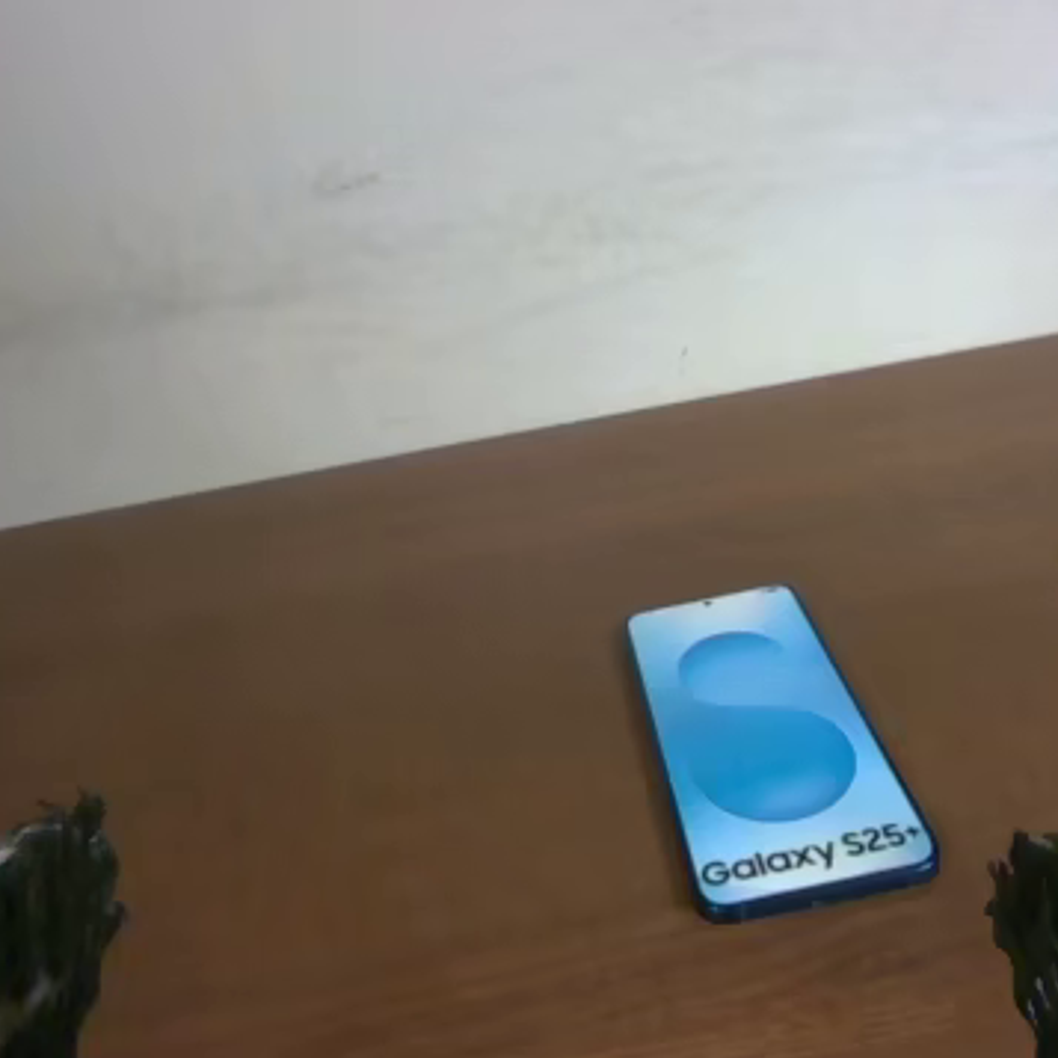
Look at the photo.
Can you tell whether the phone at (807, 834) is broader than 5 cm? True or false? True.
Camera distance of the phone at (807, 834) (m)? Around 0.305 m.
